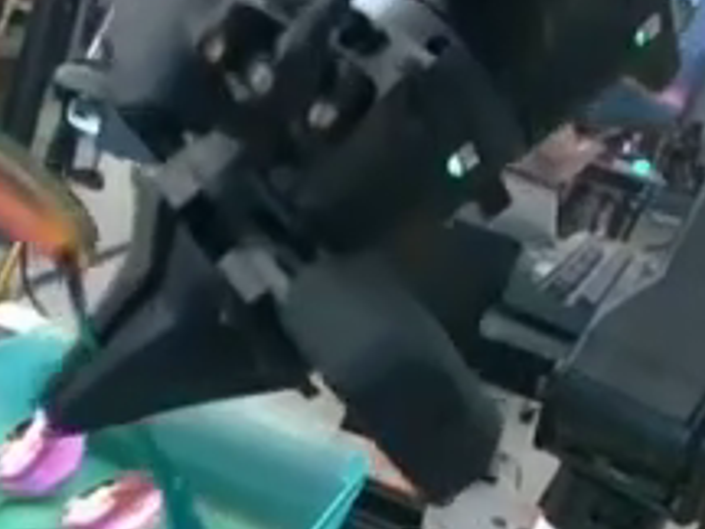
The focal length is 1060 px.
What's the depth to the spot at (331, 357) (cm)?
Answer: Roughly 24.5 cm.
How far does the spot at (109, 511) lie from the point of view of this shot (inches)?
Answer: Estimated at 18.5 in.
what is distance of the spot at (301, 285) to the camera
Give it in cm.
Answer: About 26.2 cm.
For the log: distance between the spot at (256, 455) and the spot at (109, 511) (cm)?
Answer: It comes to 8.7 cm.
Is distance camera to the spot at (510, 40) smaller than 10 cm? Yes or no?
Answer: no
